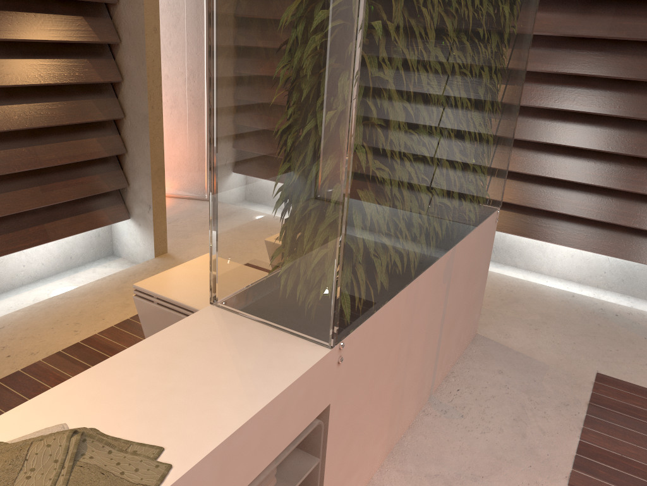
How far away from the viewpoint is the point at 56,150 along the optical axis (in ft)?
8.97

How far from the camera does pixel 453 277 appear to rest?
6.57ft

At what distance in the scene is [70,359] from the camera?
2187 millimetres

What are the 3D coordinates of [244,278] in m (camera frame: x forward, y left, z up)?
(1.31, 0.18, -0.08)

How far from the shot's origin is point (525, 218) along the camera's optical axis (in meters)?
3.37

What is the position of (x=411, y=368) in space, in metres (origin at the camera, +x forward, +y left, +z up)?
(1.81, -0.28, -0.40)

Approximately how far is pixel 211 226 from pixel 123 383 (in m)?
0.41

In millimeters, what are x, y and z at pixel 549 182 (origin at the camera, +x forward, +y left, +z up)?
(3273, -1320, 353)

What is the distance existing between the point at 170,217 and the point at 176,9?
1.43 metres

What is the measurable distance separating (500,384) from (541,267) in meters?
1.52

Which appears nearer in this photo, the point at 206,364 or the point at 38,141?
the point at 206,364

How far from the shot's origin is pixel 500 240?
3619mm

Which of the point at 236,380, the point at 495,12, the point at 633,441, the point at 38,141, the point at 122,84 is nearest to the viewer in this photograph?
the point at 236,380

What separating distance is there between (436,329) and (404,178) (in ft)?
2.58

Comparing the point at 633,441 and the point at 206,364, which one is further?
the point at 633,441

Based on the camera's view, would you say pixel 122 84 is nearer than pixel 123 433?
No

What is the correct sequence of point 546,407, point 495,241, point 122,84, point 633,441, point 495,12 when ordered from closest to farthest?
point 495,12
point 633,441
point 546,407
point 122,84
point 495,241

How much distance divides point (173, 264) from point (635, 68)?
2.64 metres

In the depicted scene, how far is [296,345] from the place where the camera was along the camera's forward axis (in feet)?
4.06

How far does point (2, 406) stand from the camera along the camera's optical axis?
1902mm

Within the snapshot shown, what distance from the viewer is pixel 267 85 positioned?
113 cm

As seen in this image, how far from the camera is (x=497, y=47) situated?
1786 mm

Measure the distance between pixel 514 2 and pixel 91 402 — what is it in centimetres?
171
